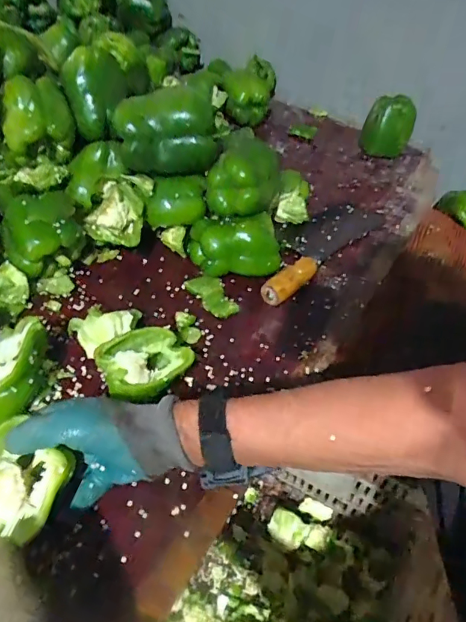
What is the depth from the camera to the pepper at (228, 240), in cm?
59.1
